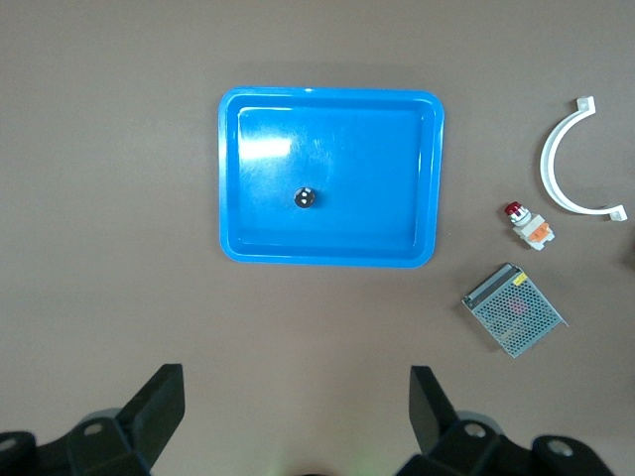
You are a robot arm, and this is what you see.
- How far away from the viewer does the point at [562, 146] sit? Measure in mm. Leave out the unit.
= 594
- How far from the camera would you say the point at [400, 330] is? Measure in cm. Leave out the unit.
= 64.9
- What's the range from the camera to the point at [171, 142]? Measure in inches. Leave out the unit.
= 23.9
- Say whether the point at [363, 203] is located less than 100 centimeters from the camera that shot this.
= Yep.
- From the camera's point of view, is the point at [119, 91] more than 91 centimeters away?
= Nope.
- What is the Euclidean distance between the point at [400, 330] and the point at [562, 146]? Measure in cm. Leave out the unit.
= 38.8
